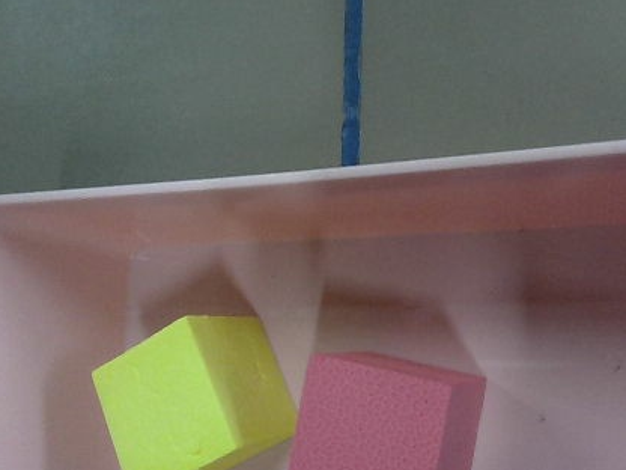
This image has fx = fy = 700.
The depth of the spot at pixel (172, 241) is 40.5 centimetres.
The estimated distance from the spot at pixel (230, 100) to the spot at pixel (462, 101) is 14.4 centimetres.
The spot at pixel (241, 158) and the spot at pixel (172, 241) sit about 6.2 centimetres from each other.
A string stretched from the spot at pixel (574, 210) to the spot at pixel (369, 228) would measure 10.1 centimetres.
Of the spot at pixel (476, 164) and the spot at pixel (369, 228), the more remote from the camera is the spot at pixel (369, 228).
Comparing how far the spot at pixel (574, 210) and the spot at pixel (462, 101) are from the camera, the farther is the spot at pixel (462, 101).
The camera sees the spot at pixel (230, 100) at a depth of 42.6 centimetres.
